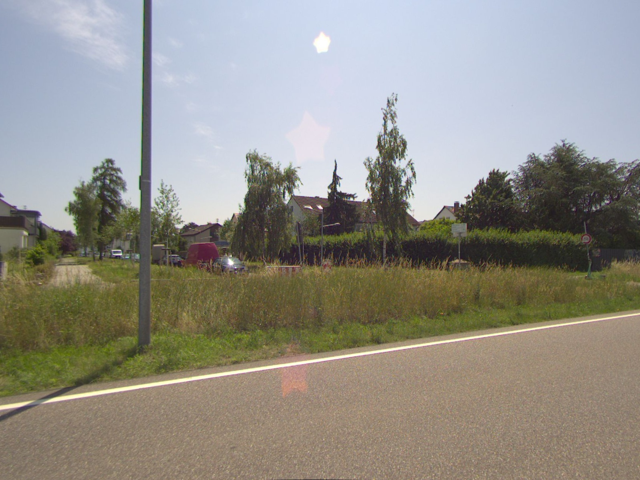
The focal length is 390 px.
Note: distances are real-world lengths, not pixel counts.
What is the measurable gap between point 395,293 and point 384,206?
62.3 ft

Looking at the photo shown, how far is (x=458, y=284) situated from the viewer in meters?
9.78

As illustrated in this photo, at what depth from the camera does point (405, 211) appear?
25680 millimetres

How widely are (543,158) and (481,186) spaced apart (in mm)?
6546

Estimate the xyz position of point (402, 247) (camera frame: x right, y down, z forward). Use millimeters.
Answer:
(6654, 622, 32045)

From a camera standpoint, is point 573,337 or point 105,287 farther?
point 105,287

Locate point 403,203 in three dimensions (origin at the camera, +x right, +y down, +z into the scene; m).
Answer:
(5.87, -2.51, 27.91)

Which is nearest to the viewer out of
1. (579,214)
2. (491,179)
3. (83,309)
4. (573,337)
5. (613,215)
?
(83,309)

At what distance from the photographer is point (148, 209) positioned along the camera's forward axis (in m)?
30.3

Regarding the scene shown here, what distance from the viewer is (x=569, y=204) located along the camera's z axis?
146 ft

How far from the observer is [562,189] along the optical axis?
38037 mm

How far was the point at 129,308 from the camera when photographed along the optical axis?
6.32m

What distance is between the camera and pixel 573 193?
37.4 m

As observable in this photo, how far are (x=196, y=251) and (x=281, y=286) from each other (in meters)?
22.9

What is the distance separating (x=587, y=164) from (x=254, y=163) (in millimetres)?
32903

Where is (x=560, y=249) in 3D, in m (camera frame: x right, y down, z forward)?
(19.34, 0.77, 31.85)

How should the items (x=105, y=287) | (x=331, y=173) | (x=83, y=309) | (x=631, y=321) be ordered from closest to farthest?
(x=83, y=309) → (x=105, y=287) → (x=631, y=321) → (x=331, y=173)

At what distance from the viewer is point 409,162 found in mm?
27044

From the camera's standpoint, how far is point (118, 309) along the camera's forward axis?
6125mm

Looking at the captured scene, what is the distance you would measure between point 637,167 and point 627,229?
18.7 ft

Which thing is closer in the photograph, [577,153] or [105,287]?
[105,287]

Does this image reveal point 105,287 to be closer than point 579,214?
Yes

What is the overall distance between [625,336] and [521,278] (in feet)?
14.3
